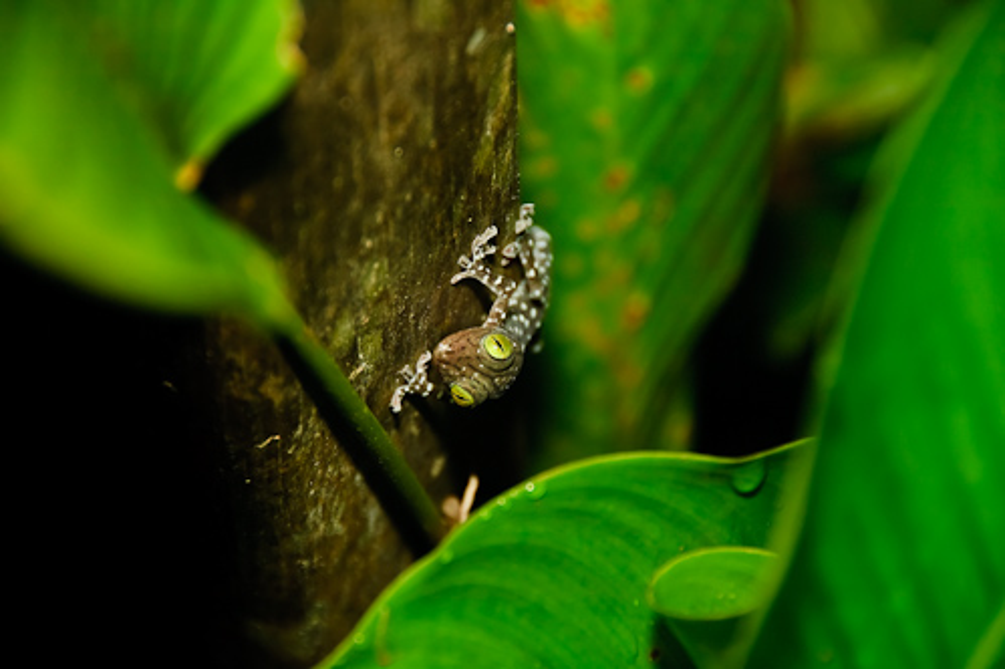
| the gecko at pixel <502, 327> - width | 21 mm |
